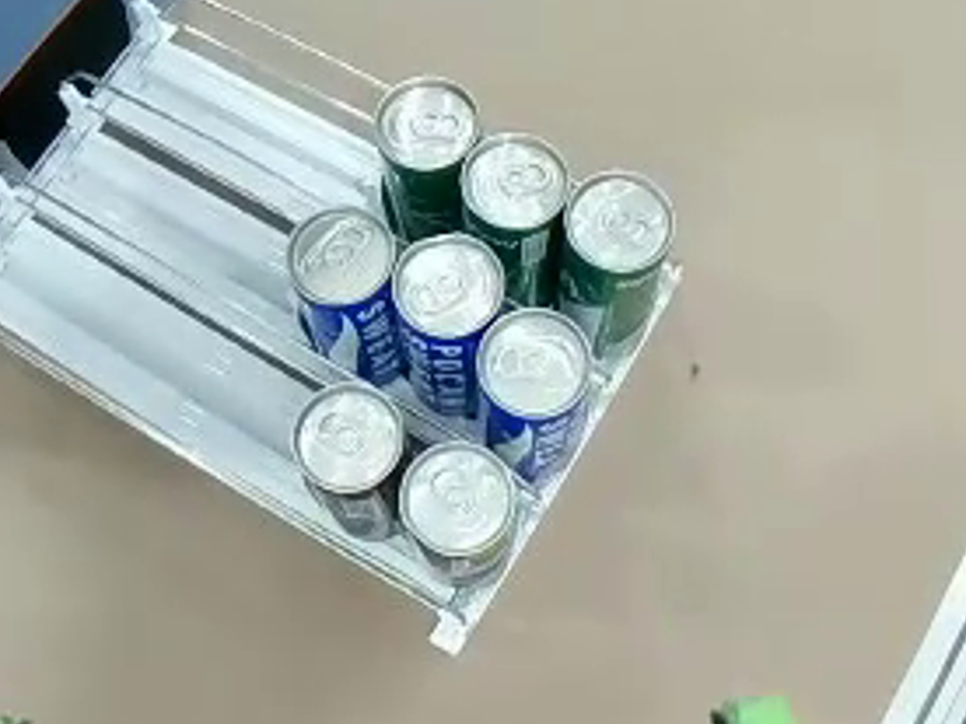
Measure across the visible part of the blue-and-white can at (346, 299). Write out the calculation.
Actual size ≈ 4.2 cm
Opposite edges: (299, 304), (390, 295)
Size in the image = √((390 - 299)² + (304 - 295)²) = 91 px
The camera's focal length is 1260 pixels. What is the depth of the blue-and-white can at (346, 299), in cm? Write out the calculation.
Distance = focal length · actual size / size in the image = 1260 · 4.2 / 91 = 58.2 cm
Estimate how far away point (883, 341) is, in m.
0.692
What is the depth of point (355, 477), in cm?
56.4
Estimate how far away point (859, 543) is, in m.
0.655
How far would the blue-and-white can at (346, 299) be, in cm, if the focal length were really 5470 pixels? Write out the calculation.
Distance = focal length · actual size / size in the image = 5470 · 4.2 / 91 = 252.5 cm
